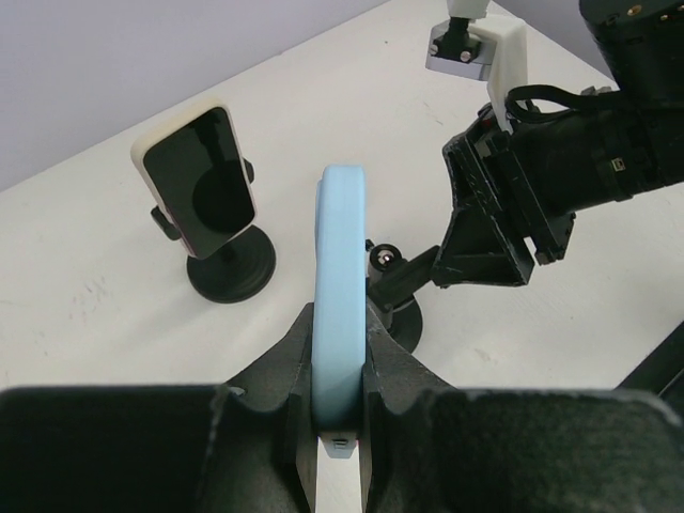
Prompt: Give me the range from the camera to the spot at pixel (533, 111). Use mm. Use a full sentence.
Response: The camera sees the spot at pixel (533, 111) at a depth of 247 millimetres.

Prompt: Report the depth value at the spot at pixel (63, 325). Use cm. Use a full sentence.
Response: In camera coordinates, the spot at pixel (63, 325) has a depth of 50.3 centimetres.

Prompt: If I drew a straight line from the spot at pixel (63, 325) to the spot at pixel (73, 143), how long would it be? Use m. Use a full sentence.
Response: distance from the spot at pixel (63, 325) to the spot at pixel (73, 143) is roughly 0.280 metres

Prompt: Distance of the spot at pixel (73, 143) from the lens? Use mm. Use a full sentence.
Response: The distance from the camera to the spot at pixel (73, 143) is 611 millimetres.

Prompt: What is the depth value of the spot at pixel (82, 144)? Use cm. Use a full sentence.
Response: The z-distance from the camera to the spot at pixel (82, 144) is 62.0 centimetres.

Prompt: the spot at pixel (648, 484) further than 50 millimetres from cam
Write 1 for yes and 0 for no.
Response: 0

